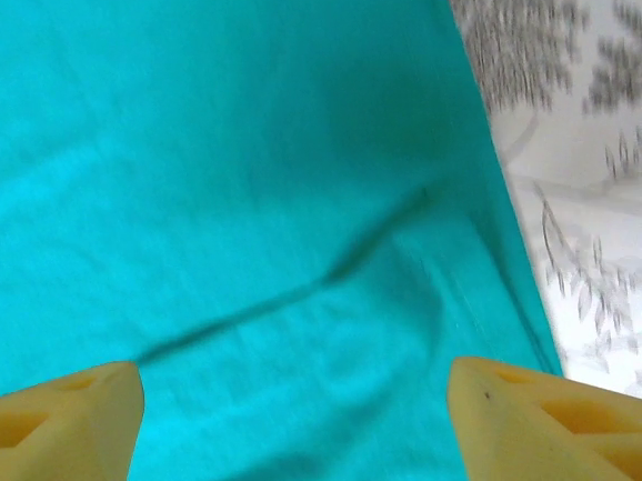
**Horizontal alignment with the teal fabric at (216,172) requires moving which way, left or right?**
Left, no doubt.

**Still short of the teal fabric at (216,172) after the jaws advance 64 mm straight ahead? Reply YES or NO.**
YES.

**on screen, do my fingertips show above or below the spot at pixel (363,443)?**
In the picture, the fingertips are above the spot at pixel (363,443).

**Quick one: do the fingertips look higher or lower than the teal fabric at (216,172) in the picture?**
In the picture, the fingertips appear lower than the teal fabric at (216,172).

